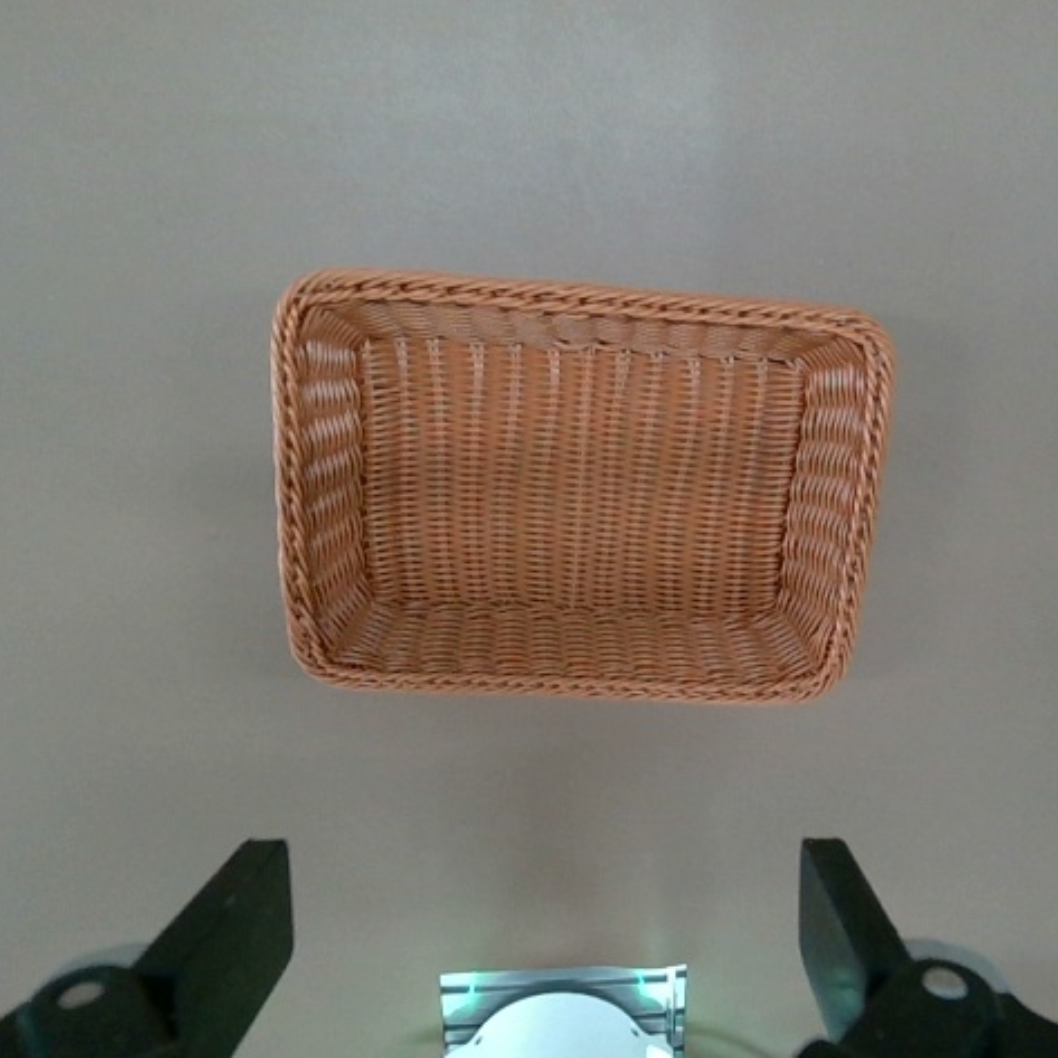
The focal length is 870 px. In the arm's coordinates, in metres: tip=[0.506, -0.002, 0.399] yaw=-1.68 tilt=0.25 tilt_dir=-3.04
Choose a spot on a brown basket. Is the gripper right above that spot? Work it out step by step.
Brown basket: at (562, 488)
Going straight down, the gripper lands at: (549, 422)
Error right in the image ≈ 0.007 m
Error up in the image ≈ -0.043 m
Image right, in the arm's axes = (cos(yaw), sin(yaw)) = (cos(-1.68), sin(-1.68)) = (-0.109, -0.994)
Image up, in the arm's axes = (-sin(yaw), cos(yaw)) = (0.994, -0.109)
Move = error right × image right + error up × image up = 0.007 × (-0.109, -0.994) + (-0.043) × (0.994, -0.109) = (-0.044, -0.002) m
New position = tip + move = (0.506, -0.002) + (-0.044, -0.002) = (0.462, -0.004) m
Length of the move = √((-0.044)² + (-0.002)²) = 0.044 m
Lined up (within 0.02 m)? 0.044 ≥ 0.02, so no
